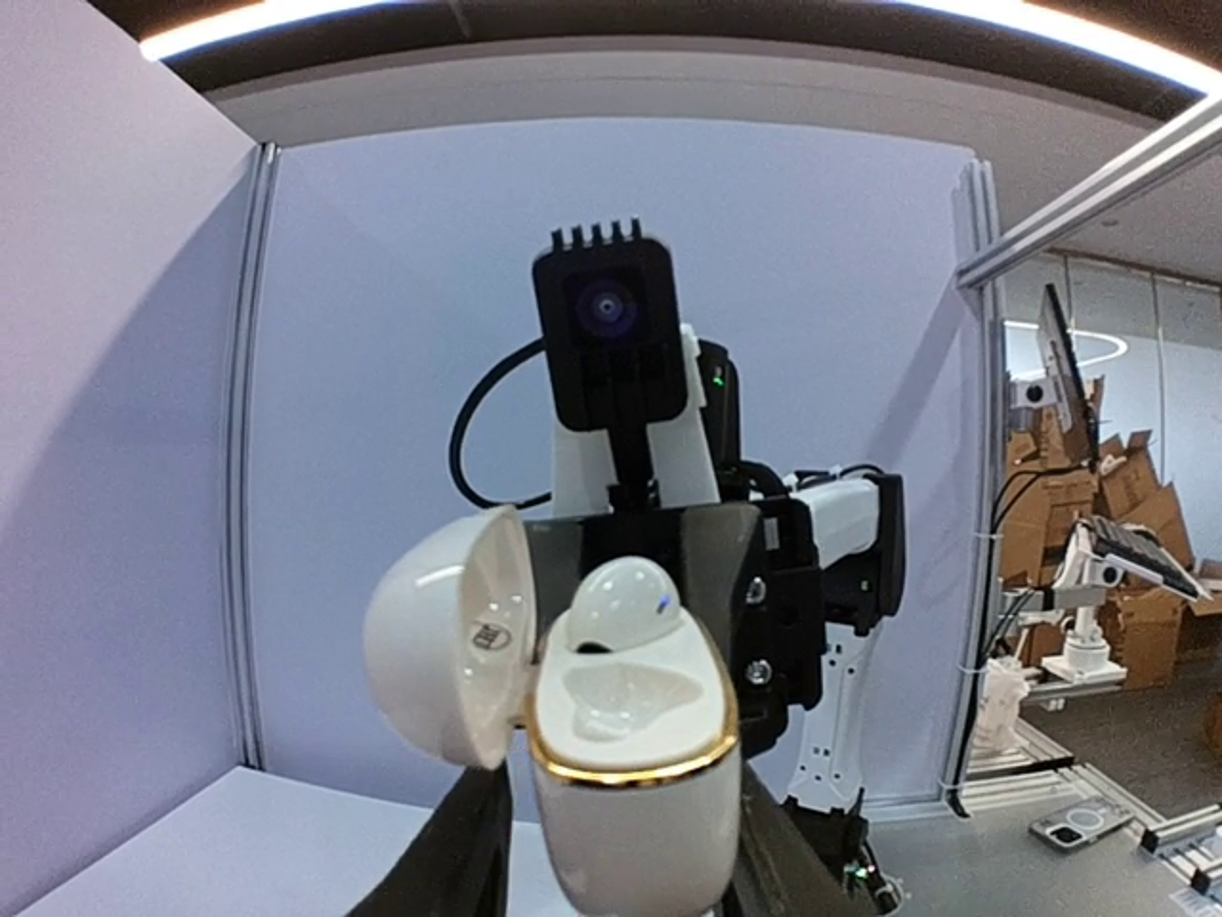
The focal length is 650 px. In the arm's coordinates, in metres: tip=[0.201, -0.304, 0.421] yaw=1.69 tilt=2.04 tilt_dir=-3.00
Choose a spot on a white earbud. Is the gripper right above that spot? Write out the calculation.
White earbud: pixel (625, 606)
Spot straight below the gripper: (608, 786)
Offset right in the picture ~ 0.002 m
Offset up in the picture ~ -0.004 m
Picture right, in the arm's axes = (cos(yaw), sin(yaw)) = (cos(1.69), sin(1.69)) = (-0.119, 0.993)
Picture up, in the arm's axes = (-sin(yaw), cos(yaw)) = (-0.993, -0.119)
Move = offset right * picture right + offset up * picture up = 0.002 * (-0.119, 0.993) + (-0.004) * (-0.993, -0.119) = (0.004, 0.002) m
New position = tip + move = (0.201, -0.304) + (0.004, 0.002) = (0.205, -0.302) m
Length of the move = sqrt(0.004**2 + 0.002**2) = 0.004 m
Lined up (within 0.02 m)? 0.004 < 0.02, so yes
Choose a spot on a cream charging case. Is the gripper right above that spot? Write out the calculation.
Cream charging case: pixel (451, 610)
Spot straight below the gripper: (608, 786)
Offset right in the picture ~ -0.019 m
Offset up in the picture ~ -0.020 m (measured parallel to the ground, though from here the point appears above the landing spot)
Picture right, in the arm's axes = (cos(yaw), sin(yaw)) = (cos(1.69), sin(1.69)) = (-0.119, 0.993)
Picture up, in the arm's axes = (-sin(yaw), cos(yaw)) = (-0.993, -0.119)
Move = offset right * picture right + offset up * picture up = -0.019 * (-0.119, 0.993) + (-0.020) * (-0.993, -0.119) = (0.022, -0.016) m
New position = tip + move = (0.201, -0.304) + (0.022, -0.016) = (0.223, -0.320) m
Length of the move = sqrt(0.022**2 + (-0.016)**2) = 0.027 m
Lined up (within 0.02 m)? 0.027 >= 0.02, so no
